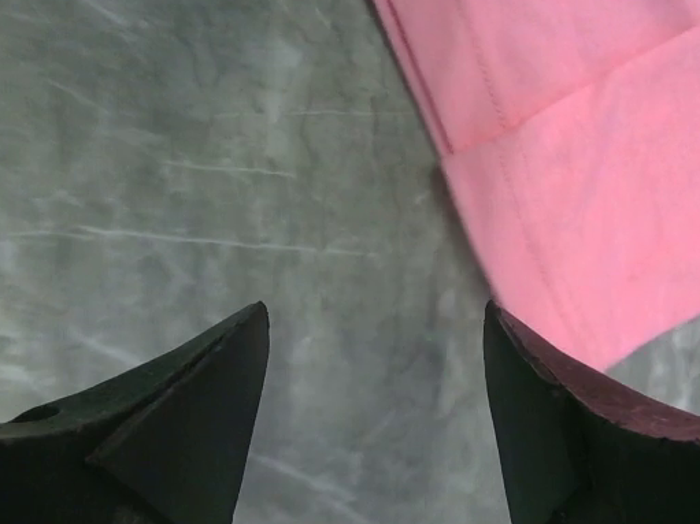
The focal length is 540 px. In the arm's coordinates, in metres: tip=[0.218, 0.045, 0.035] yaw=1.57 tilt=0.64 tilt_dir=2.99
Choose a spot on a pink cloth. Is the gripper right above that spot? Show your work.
Pink cloth: pixel (614, 78)
Going straight down, the gripper lands at: (366, 288)
Gap right in the picture ≈ 0.077 m
Gap up in the picture ≈ 0.065 m
Picture right, in the arm's axes = (cos(yaw), sin(yaw)) = (cos(1.57), sin(1.57)) = (0.001, 1.000)
Picture up, in the arm's axes = (-sin(yaw), cos(yaw)) = (-1.000, 0.001)
Move = gap right × picture right + gap up × picture up = 0.077 × (0.001, 1.000) + 0.065 × (-1.000, 0.001) = (-0.065, 0.077) m
Target = tip + move = (0.218, 0.045) + (-0.065, 0.077) = (0.153, 0.122) m
Distance to move = √((-0.065)² + 0.077²) = 0.101 m
Lined up (within 0.02 m)? 0.101 ≥ 0.02, so no
